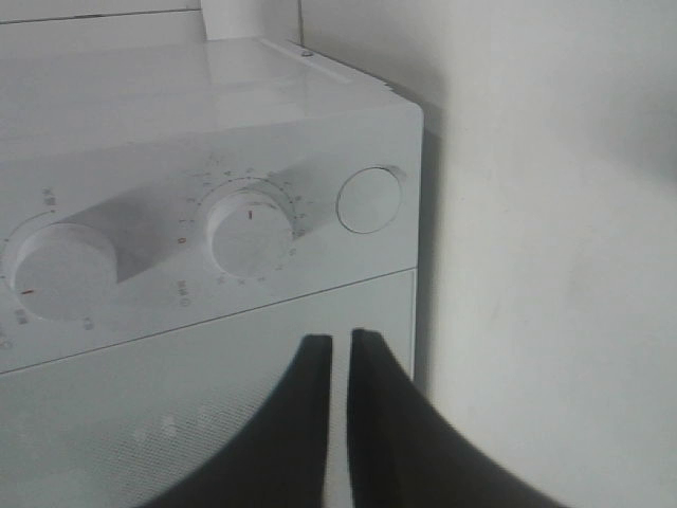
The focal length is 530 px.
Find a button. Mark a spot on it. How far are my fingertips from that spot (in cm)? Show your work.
Where the fingertips would meet: pixel (339, 370), depth ≈ 12.0 cm
Button: pixel (368, 198), depth ≈ 24.7 cm
Ahead = object depth - fingertip depth = 24.7 - 12.0 = 12.7 cm
Right of the fingertips ≈ 1.4 cm
Down from the fingertips ≈ -4.7 cm
Straight-line distance = √(ahead² + right² + down²) = √(12.7² + 1.4² + (-4.7)²) = 13.6 cm
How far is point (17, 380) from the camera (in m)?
0.23
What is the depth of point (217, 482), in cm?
6.3
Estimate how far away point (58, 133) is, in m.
0.21
